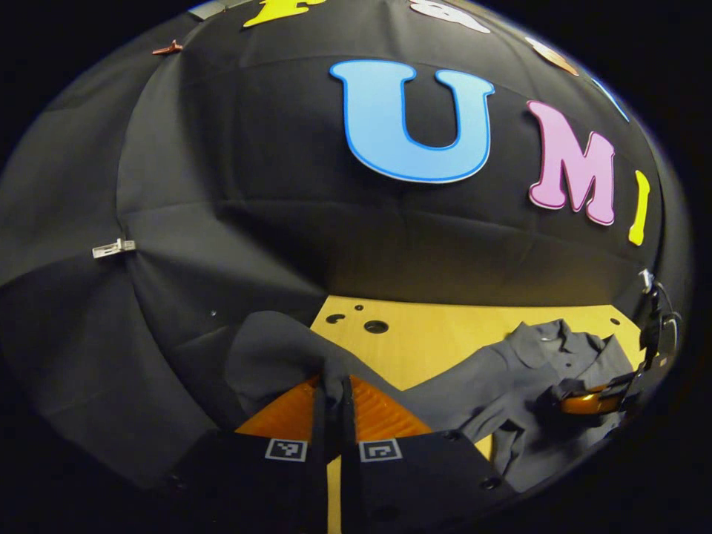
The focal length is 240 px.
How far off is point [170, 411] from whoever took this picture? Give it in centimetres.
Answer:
I'd say 30.5 cm.
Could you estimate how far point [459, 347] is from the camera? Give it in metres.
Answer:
0.421 m.
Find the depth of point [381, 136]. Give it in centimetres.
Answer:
About 36.5 cm.
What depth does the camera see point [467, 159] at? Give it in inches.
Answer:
Roughly 14.7 in.
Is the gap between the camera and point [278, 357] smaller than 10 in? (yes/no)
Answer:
yes
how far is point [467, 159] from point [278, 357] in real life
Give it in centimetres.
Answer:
About 46.2 cm apart.
